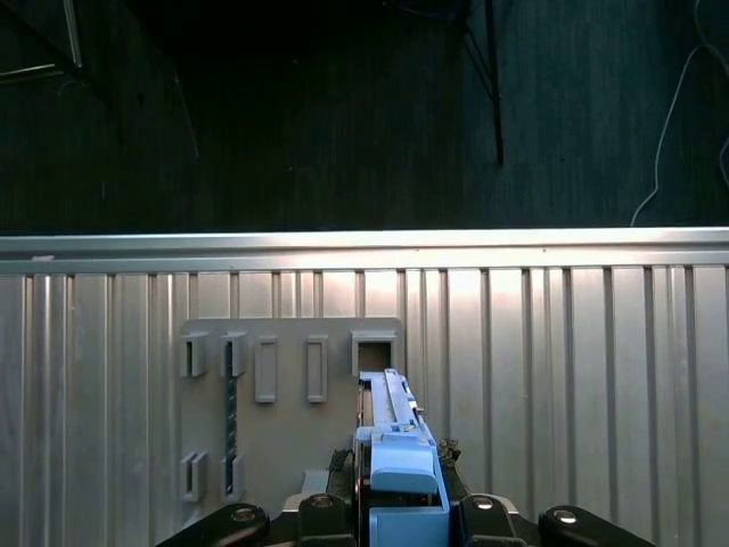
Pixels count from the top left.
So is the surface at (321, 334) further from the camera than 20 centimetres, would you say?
yes
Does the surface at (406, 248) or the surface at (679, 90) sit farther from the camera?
surface at (679, 90)
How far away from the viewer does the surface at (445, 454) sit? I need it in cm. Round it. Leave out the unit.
15
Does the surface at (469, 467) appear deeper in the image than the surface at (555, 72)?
no
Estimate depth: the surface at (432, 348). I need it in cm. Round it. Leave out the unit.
43
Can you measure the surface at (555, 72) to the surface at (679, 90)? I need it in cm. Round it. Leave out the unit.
35
